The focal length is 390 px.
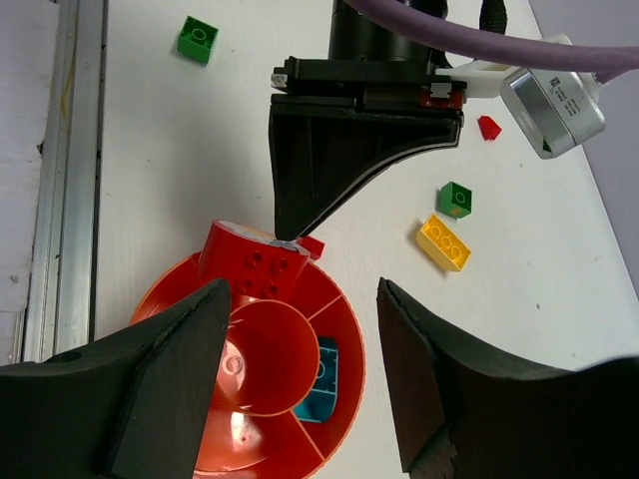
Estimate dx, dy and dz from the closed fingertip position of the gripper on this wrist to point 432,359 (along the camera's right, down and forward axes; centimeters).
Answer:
(3.0, 0.7, -6.9)

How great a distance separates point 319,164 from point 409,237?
23.7cm

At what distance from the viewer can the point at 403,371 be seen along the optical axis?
0.108 m

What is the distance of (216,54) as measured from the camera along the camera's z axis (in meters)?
0.410

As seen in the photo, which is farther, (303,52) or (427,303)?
(303,52)

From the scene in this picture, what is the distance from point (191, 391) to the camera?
10.6 centimetres

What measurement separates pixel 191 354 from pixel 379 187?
1.190ft

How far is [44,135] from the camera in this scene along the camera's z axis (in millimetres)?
312

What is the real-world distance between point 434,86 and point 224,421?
21.9cm

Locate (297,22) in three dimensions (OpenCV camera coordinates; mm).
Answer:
(-28, -272, 473)

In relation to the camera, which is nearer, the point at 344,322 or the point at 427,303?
the point at 344,322

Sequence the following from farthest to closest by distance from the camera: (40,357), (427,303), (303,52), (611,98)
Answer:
(611,98) > (303,52) > (427,303) > (40,357)

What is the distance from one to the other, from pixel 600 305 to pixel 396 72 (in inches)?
20.55

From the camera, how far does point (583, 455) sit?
1.62 inches

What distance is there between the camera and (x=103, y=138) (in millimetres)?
334

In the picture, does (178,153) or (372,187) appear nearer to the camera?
(178,153)

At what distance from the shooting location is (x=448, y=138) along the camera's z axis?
0.190m

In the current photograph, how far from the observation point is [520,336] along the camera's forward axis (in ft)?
1.492

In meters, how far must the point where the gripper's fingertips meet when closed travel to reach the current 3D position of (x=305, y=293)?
0.127

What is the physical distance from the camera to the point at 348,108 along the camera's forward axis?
0.199 m

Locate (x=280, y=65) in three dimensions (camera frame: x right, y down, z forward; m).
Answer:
(-0.045, -0.204, 0.441)

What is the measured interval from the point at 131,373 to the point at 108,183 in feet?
0.980

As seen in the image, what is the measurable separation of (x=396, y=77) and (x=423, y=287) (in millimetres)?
277

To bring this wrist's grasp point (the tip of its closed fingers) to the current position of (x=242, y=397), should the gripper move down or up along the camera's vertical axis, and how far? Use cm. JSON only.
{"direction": "down", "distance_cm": 7.8}

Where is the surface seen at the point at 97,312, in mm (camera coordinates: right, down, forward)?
(-167, 51, 291)

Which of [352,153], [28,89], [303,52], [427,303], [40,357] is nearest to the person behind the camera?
[352,153]

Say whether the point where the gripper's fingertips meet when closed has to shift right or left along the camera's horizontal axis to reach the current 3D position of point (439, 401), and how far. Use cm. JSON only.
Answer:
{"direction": "right", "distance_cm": 3.0}
